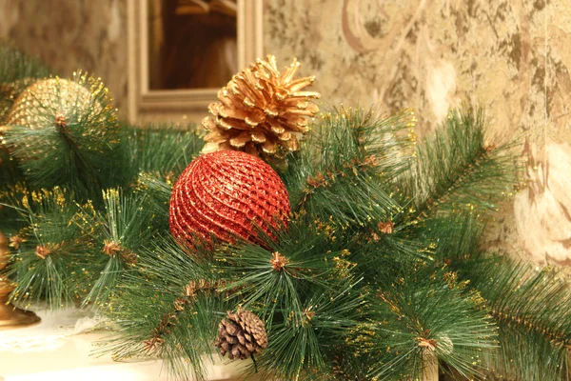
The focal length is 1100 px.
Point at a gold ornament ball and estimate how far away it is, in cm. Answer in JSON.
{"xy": [65, 113], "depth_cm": 80.3}
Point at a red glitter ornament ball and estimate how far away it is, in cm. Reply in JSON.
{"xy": [227, 199], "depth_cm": 71.1}
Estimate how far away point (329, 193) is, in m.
0.735
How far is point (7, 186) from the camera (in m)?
0.921
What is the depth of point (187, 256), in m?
0.711
